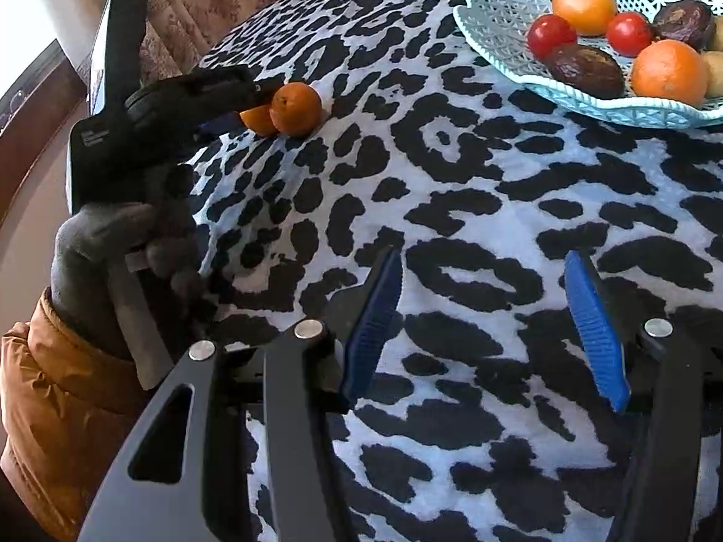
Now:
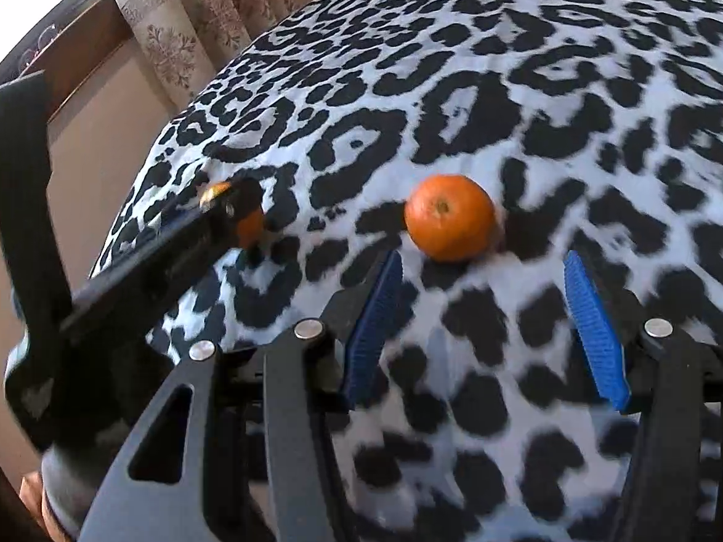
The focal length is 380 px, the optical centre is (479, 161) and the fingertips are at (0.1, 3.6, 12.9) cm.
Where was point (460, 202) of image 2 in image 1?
[295, 89]
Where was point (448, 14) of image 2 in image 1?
[317, 13]
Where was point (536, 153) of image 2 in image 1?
[354, 67]
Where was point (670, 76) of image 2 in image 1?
[447, 1]
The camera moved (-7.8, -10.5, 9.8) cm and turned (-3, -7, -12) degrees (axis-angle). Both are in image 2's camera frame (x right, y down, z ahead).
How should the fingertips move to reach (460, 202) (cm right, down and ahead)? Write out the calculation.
In image 1: (295, 89)
Lens distortion: too large to triangulate
Estimated depth ≈ 15.6 cm
Right of the camera = (x - centre x) · depth / focal length = (460 - 479) · 15.6 / 380 = -0.8 cm
Down from the camera = (y - centre y) · depth / focal length = (202 - 161) · 15.6 / 380 = 1.7 cm
From the fingertips = (right, down, depth) - fingertips = (-0.8, 1.7, 15.6) - (0.1, 3.6, 12.9) = (-0.9, -1.9, 2.7) cm
Would the fingertips close on that exact spot? no
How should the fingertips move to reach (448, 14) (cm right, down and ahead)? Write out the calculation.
In image 1: (317, 13)
Lens distortion: too large to triangulate
Estimated depth ≈ 32.8 cm
Right of the camera ≈ -2.9 cm
Down from the camera ≈ -13.5 cm
From the fingertips = (right, down, depth) - fingertips = (-2.9, -13.5, 32.8) - (0.1, 3.6, 12.9) = (-3.0, -17.1, 19.9) cm
Would the fingertips close on that exact spot? no
